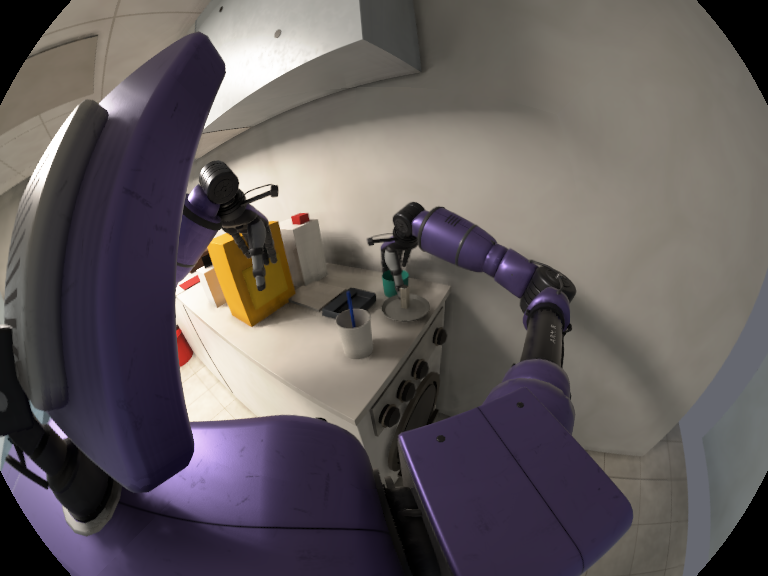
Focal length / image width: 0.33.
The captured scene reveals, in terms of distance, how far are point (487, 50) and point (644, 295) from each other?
106.1cm

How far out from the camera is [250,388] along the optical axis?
3.729ft

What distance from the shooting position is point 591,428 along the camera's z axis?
3.186 ft

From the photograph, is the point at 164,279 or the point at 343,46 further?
the point at 343,46

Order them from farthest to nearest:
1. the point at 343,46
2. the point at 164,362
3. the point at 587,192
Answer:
the point at 587,192 → the point at 343,46 → the point at 164,362

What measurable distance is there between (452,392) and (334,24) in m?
1.739

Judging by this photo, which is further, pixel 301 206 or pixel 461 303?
pixel 301 206

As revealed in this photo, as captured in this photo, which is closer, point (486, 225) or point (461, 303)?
point (486, 225)

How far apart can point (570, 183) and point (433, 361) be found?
0.948 meters

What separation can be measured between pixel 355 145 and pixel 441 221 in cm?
62.1

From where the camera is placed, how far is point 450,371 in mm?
1324

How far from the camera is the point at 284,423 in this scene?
16.5 centimetres

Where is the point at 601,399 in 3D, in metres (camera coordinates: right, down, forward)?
(1.107, 0.568, 0.882)

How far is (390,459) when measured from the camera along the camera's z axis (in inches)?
34.16

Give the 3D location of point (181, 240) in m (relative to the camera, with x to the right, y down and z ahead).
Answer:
(-0.446, -0.105, 0.434)

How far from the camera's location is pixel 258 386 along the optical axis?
0.998 meters

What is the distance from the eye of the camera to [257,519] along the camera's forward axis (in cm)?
9.0

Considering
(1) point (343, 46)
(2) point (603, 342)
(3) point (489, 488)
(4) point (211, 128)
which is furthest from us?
(4) point (211, 128)

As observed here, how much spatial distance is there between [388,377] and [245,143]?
1.646 m

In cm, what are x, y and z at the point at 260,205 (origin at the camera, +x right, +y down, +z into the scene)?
(-82.5, -55.1, 151.5)

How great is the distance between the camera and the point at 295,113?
1048 millimetres

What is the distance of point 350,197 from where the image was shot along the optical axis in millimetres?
1136

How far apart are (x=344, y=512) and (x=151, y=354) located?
0.138 meters
